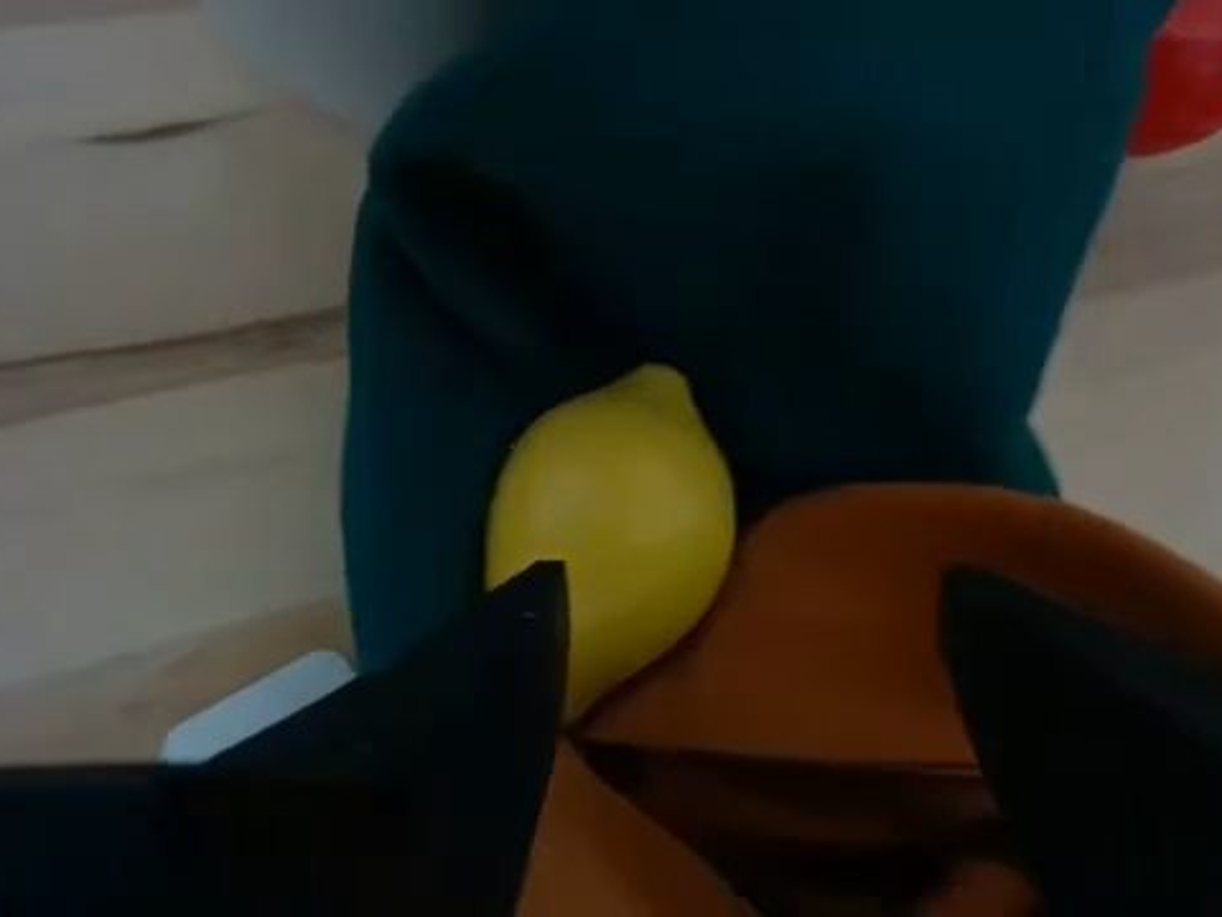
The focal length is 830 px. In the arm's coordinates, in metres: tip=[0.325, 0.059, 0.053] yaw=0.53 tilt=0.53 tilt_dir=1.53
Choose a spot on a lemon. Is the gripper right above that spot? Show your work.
Lemon: pixel (612, 520)
Spot straight below the gripper: (709, 600)
Error right in the picture ≈ -0.016 m
Error up in the picture ≈ 0.012 m
Picture right, in the arm's axes = (cos(yaw), sin(yaw)) = (cos(0.53), sin(0.53)) = (0.863, 0.506)
Picture up, in the arm's axes = (-sin(yaw), cos(yaw)) = (-0.506, 0.863)
Move = error right × picture right + error up × picture up = -0.016 × (0.863, 0.506) + 0.012 × (-0.506, 0.863) = (-0.020, 0.002) m
Target = tip + move = (0.325, 0.059) + (-0.020, 0.002) = (0.305, 0.061) m
Distance to move = √((-0.020)² + 0.002²) = 0.02010 m
Lined up (within 0.02 m)? 0.02010 ≥ 0.02, so no
